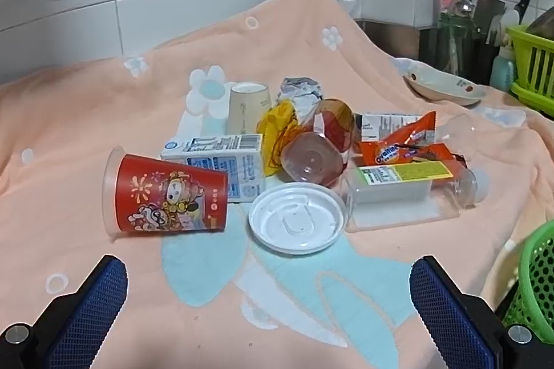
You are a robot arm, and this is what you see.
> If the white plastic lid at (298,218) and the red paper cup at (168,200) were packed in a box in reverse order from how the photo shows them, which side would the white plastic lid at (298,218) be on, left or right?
Left.
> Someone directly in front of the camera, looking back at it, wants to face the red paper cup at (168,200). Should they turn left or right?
Right.
